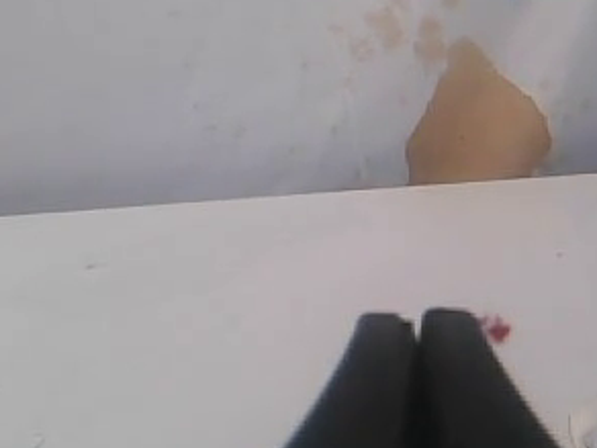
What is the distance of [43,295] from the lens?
0.71 metres

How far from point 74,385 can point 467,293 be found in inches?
9.25

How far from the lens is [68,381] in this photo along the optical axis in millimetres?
606

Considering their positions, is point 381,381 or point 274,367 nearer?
point 381,381

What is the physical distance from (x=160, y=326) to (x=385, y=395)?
0.56m

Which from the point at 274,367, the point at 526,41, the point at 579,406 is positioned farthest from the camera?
the point at 526,41

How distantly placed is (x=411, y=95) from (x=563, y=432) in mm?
393

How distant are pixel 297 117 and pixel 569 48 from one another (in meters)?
0.23

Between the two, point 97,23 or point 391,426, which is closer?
point 391,426

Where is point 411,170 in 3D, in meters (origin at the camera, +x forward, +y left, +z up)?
(0.832, -0.094, 0.043)

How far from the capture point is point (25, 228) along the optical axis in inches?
32.69

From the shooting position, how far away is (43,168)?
86.9cm

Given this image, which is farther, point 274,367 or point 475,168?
point 475,168

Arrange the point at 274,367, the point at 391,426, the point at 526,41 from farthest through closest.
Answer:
the point at 526,41 → the point at 274,367 → the point at 391,426

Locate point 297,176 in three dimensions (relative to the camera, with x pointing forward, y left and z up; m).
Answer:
(0.856, 0.001, 0.040)

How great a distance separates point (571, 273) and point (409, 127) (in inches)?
9.15

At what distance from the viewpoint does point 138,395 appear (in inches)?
22.92

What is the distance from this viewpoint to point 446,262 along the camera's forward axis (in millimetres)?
671

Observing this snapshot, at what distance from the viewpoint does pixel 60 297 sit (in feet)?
2.32

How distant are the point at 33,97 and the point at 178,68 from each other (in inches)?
4.75

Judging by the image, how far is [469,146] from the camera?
81.9 cm

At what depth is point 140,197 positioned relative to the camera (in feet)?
2.88

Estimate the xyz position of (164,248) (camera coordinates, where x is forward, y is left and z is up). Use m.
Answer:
(0.760, 0.097, -0.017)
